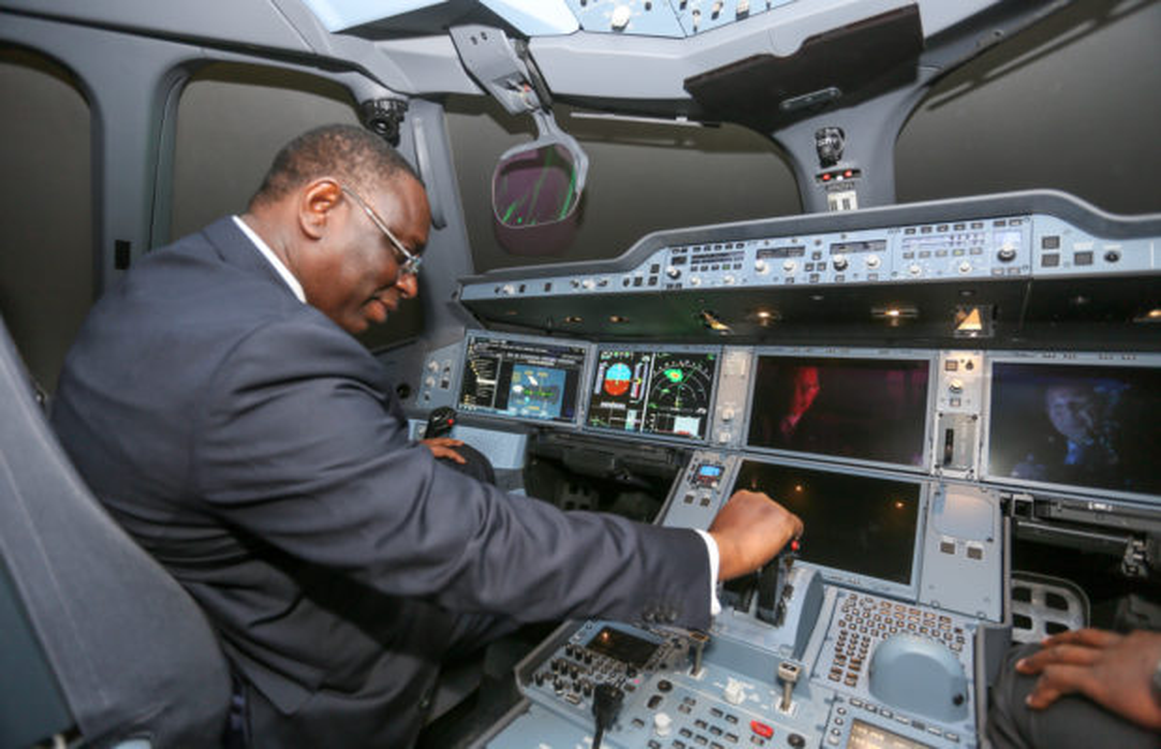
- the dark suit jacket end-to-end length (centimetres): 61
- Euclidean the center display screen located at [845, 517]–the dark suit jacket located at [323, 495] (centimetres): 99
